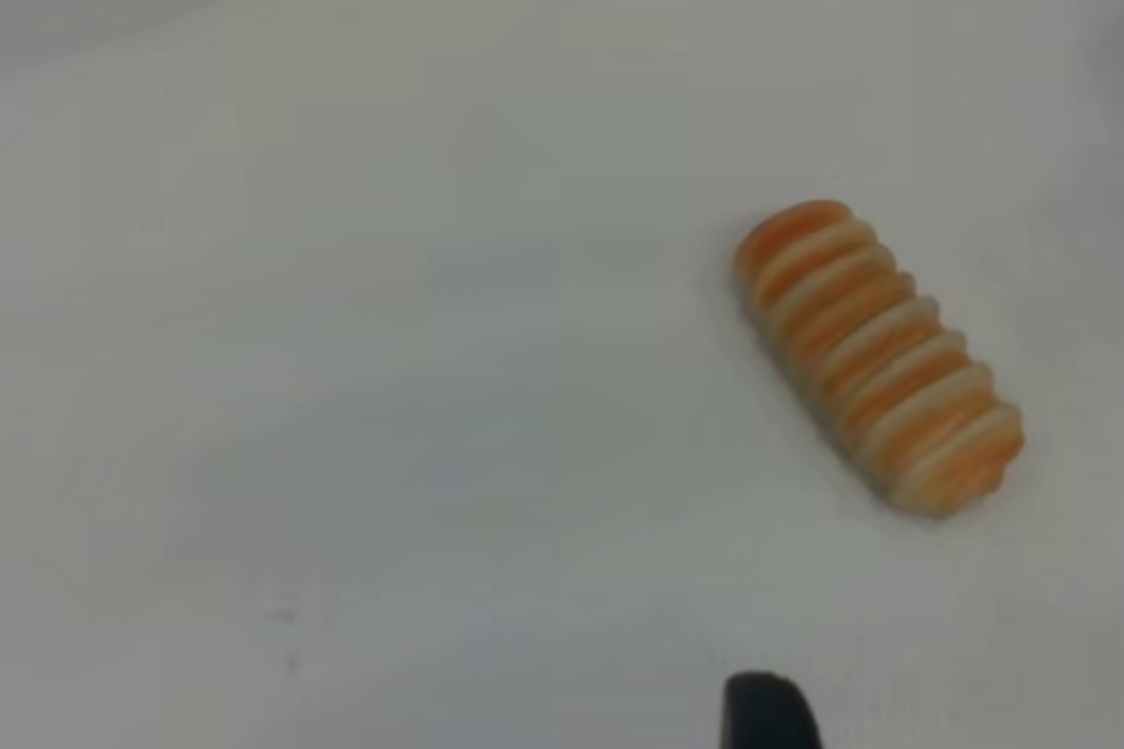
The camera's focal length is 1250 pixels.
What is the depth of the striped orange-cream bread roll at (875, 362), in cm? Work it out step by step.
Real size ~ 14.6 cm
Opposite edges: (765, 222), (981, 497)
Apparent size = sqrt((981 - 765)**2 + (497 - 222)**2) = 350 px
Depth = focal length * real size / apparent size = 1250 * 14.6 / 350 = 52.1 cm
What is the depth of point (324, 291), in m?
0.560
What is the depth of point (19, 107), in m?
0.604
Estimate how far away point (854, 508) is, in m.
0.515
